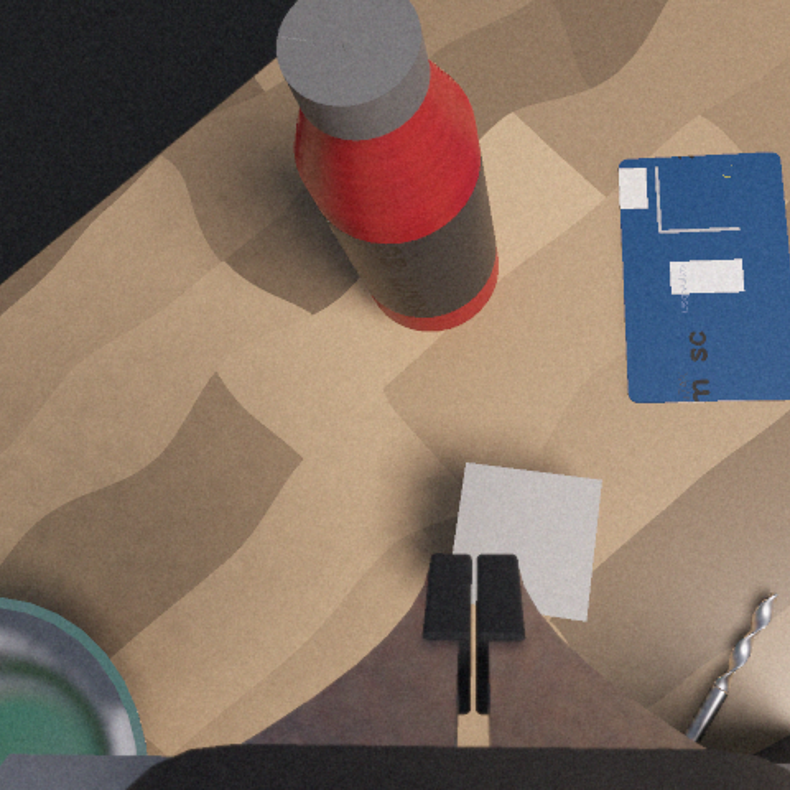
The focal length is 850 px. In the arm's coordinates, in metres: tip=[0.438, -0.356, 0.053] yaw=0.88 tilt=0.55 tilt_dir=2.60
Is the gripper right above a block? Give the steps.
Block: at (534, 530)
Where the gripper would land: (508, 593)
Gap right in the image ≈ 0.006 m
Gap up in the image ≈ 0.016 m
Image right, in the arm's axes = (cos(yaw), sin(yaw)) = (cos(0.88), sin(0.88)) = (0.637, 0.771)
Image up, in the arm's axes = (-sin(yaw), cos(yaw)) = (-0.771, 0.637)
Move = gap right × image right + gap up × image up = 0.006 × (0.637, 0.771) + 0.016 × (-0.771, 0.637) = (-0.009, 0.015) m
Goal = tip + move = (0.438, -0.356) + (-0.009, 0.015) = (0.429, -0.341) m
Distance to move = √((-0.009)² + 0.015²) = 0.017 m
Lined up (within 0.02 m)? 0.017 < 0.02, so yes
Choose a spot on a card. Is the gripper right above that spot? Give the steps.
Card: at (708, 280)
Where the gripper would land: (508, 593)
Gap right in the image ≈ 0.064 m
Gap up in the image ≈ 0.101 m
Image right, in the arm's axes = (cos(yaw), sin(yaw)) = (cos(0.88), sin(0.88)) = (0.637, 0.771)
Image up, in the arm's axes = (-sin(yaw), cos(yaw)) = (-0.771, 0.637)
Move = gap right × image right + gap up × image up = 0.064 × (0.637, 0.771) + 0.101 × (-0.771, 0.637) = (-0.037, 0.114) m
Goal = tip + move = (0.438, -0.356) + (-0.037, 0.114) = (0.401, -0.242) m
Distance to move = √((-0.037)² + 0.114²) = 0.120 m
Lined up (within 0.02 m)? 0.120 ≥ 0.02, so no
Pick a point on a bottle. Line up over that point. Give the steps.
Bottle: at (390, 158)
Where the gripper would land: (508, 593)
Gap right in the image ≈ -0.022 m
Gap up in the image ≈ 0.093 m
Image right, in the arm's axes = (cos(yaw), sin(yaw)) = (cos(0.88), sin(0.88)) = (0.637, 0.771)
Image up, in the arm's axes = (-sin(yaw), cos(yaw)) = (-0.771, 0.637)
Move = gap right × image right + gap up × image up = -0.022 × (0.637, 0.771) + 0.093 × (-0.771, 0.637) = (-0.086, 0.042) m
Goal = tip + move = (0.438, -0.356) + (-0.086, 0.042) = (0.352, -0.314) m
Distance to move = √((-0.086)² + 0.042²) = 0.096 m
Lined up before moving (within 0.02 m)? 0.096 ≥ 0.02, so no
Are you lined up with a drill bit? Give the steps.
Drill bit: at (734, 664)
Where the gripper would land: (508, 593)
Gap right in the image ≈ 0.064 m
Gap up in the image ≈ -0.020 m
Image right, in the arm's axes = (cos(yaw), sin(yaw)) = (cos(0.88), sin(0.88)) = (0.637, 0.771)
Image up, in the arm's axes = (-sin(yaw), cos(yaw)) = (-0.771, 0.637)
Move = gap right × image right + gap up × image up = 0.064 × (0.637, 0.771) + (-0.020) × (-0.771, 0.637) = (0.056, 0.037) m
Goal = tip + move = (0.438, -0.356) + (0.056, 0.037) = (0.494, -0.319) m
Distance to move = √(0.056² + 0.037²) = 0.067 m
Lined up (within 0.02 m)? 0.067 ≥ 0.02, so no
